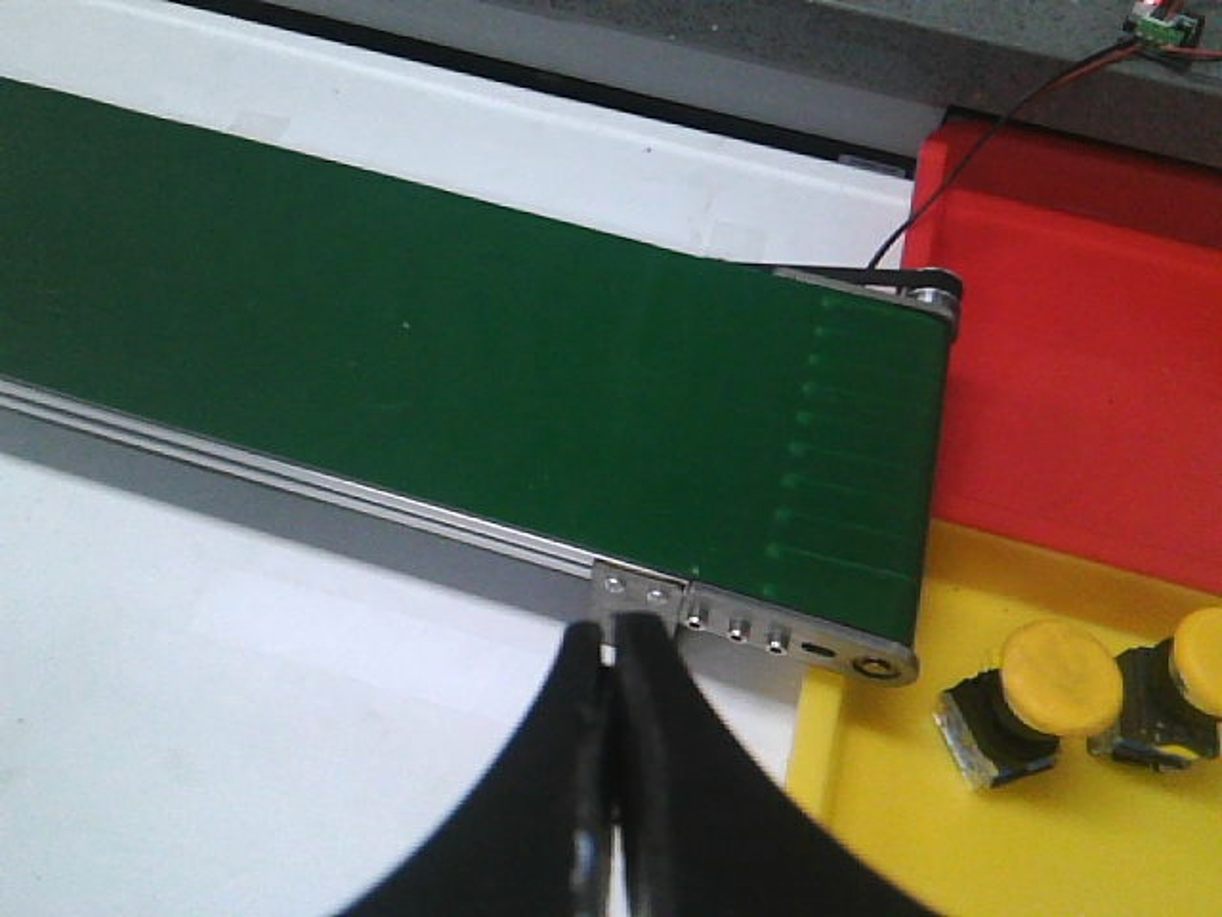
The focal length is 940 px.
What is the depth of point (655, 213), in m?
0.514
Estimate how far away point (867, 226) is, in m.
0.516
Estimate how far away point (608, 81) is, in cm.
55.7
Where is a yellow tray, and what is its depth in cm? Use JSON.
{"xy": [1093, 835], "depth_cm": 34.8}
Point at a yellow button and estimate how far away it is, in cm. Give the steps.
Position in the image: (1062, 686)
Edge pixels: (1001, 679), (1121, 679)
Span in pixels = 1121 − 1001 = 120 px
Real span ≈ 3.8 cm
Distance = focal length × real span ÷ span in pixels = 940 × 3.8 ÷ 120 = 29.8 cm
